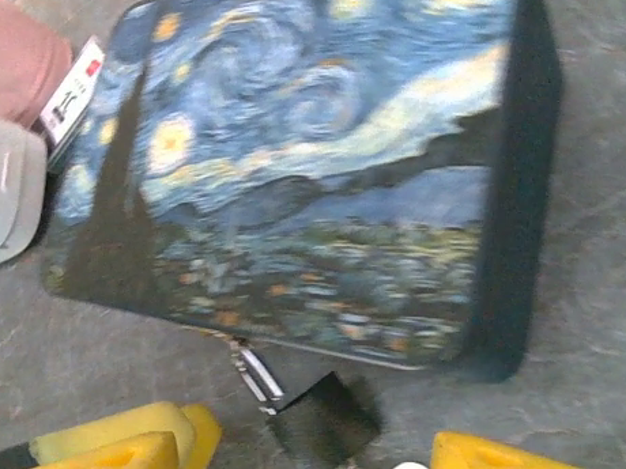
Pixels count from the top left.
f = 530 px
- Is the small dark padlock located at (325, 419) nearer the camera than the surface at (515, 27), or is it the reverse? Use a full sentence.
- Between the surface at (515, 27) and the small dark padlock located at (325, 419), the nearer to the camera turns out to be the surface at (515, 27).
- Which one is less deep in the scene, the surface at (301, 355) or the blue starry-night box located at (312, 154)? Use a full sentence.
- Between the surface at (301, 355) and the blue starry-night box located at (312, 154), the one closer to the camera is the blue starry-night box located at (312, 154).
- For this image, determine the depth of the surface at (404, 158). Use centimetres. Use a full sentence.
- From the lens, the surface at (404, 158) is about 13.6 cm away.
